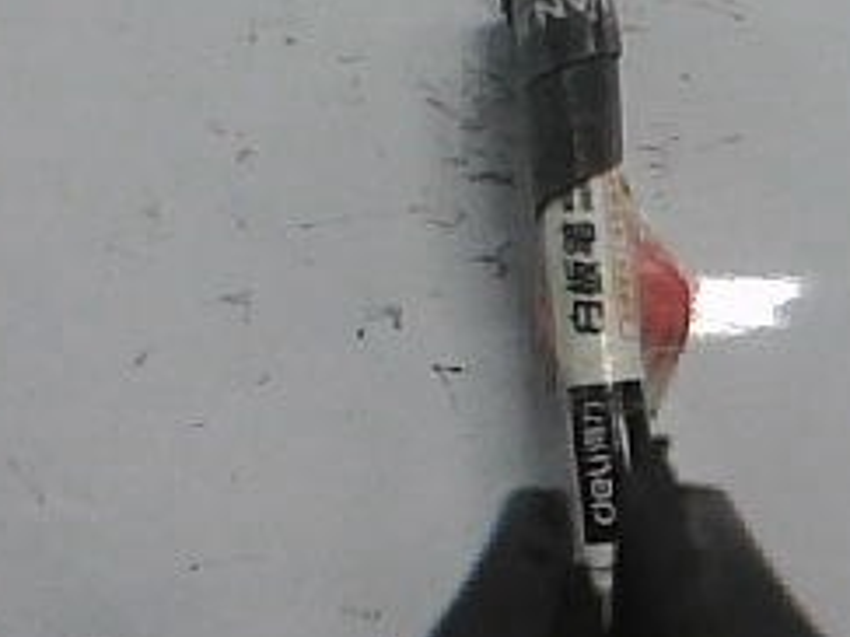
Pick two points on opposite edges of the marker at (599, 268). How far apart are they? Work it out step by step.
True span ≈ 1.6 cm
Endpoints: (543, 276), (633, 264)
Span in the image = sqrt((633 - 543)^2 + (276 - 264)^2) = 91 px
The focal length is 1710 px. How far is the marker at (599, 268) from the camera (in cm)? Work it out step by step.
Depth = focal length * true span / span in the image = 1710 * 1.6 / 91 = 30.1 cm
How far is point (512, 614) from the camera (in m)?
0.106
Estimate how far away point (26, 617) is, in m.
0.322
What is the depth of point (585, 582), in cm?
11.5
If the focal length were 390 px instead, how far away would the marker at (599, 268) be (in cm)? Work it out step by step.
Depth = focal length * true span / span in the image = 390 * 1.6 / 91 = 6.9 cm
